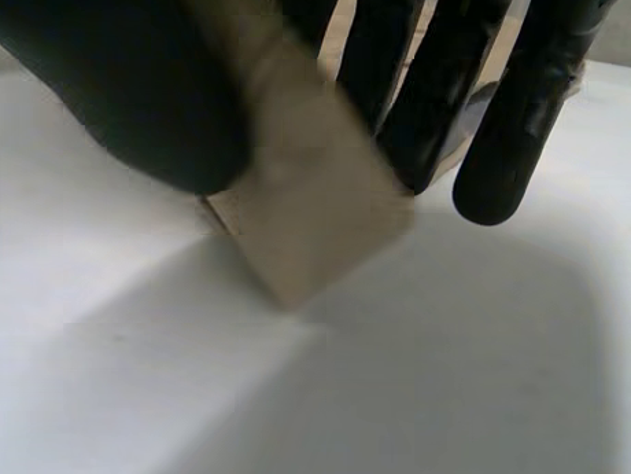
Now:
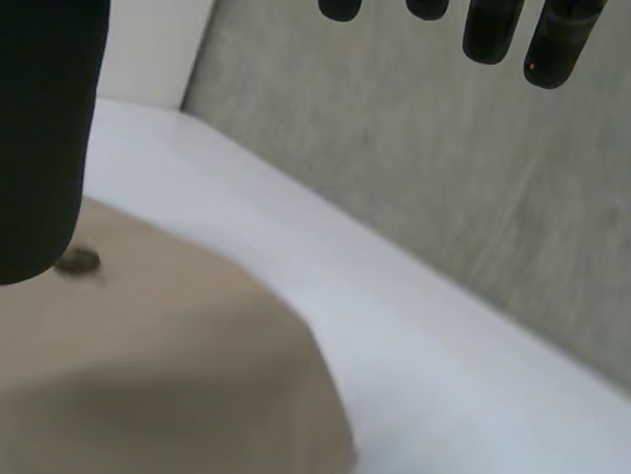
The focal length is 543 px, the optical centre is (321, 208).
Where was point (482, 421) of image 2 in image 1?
[589, 119]
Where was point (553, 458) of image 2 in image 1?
out of view
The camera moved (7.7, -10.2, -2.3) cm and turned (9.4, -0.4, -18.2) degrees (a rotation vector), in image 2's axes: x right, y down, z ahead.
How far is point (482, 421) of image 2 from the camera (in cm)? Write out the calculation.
In image 1: (589, 119)
Lens distortion: small
Corrected for the turn = (589, 119) rotated by (-9.4, 0.4, 18.2) degrees = (594, 296)
Parallax in y = 296 - 421 = -125 px
Pixels from centre = 296 - 208 = 88 px
Depth = (focal length * move down - pixels from centre * move ahead) / parallax = (543 * (-10.2) - 88 * (-2.3)) / (-125) = (-5538.6 - (-202.4)) / (-125) = -5336.2 / (-125) = 42.7 cm
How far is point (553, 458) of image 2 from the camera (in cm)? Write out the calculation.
In image 1: out of view, so can't triangulate
Estimated depth ≈ 40.8 cm
